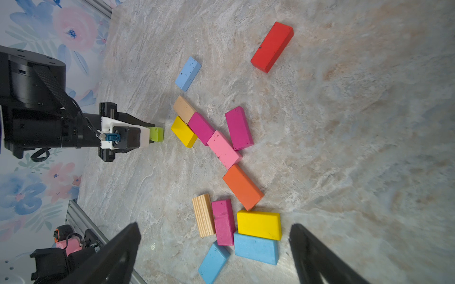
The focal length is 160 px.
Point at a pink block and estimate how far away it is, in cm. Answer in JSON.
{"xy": [237, 123], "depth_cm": 25.3}
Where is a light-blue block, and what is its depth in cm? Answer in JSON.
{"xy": [217, 256], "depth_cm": 24.6}
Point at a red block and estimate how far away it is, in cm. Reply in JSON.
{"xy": [280, 34], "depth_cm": 23.1}
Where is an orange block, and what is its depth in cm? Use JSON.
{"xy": [248, 194], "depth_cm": 22.9}
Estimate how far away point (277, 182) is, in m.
0.225
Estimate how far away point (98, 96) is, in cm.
58.9
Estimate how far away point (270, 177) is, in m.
0.231
